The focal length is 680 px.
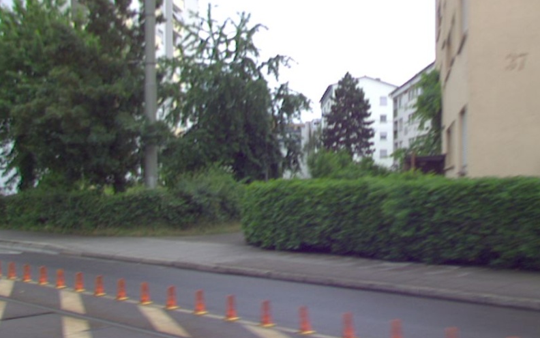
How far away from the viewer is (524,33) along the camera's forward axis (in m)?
12.7

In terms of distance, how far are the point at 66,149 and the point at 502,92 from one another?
49.2 feet

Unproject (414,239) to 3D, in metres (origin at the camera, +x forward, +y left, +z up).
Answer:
(12.59, -2.71, -1.28)

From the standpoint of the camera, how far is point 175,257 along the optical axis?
51.3 feet

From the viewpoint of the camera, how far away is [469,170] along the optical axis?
43.4 feet

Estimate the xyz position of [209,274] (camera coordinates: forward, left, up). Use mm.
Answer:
(13463, 1171, -2011)

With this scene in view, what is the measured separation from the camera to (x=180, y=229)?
22.8 m

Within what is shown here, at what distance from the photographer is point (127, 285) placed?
11576mm

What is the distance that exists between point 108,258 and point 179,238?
222 inches

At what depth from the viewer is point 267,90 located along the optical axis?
3051 cm

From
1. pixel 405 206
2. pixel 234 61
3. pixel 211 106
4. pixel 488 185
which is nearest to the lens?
pixel 488 185

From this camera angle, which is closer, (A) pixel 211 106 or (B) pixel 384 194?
(B) pixel 384 194

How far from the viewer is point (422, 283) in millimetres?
10558

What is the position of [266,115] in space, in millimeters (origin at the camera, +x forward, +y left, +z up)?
(33532, 129, 2539)

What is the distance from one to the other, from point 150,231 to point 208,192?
3.10 m

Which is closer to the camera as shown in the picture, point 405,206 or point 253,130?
point 405,206

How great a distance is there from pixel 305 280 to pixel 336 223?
8.66 feet

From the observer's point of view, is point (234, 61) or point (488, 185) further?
point (234, 61)

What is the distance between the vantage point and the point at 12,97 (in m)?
27.9

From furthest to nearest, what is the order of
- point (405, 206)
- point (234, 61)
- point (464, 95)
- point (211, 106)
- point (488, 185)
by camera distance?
point (234, 61) → point (211, 106) → point (464, 95) → point (405, 206) → point (488, 185)

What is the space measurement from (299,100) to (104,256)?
1922 cm

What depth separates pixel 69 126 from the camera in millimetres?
23126

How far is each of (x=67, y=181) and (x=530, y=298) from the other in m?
22.0
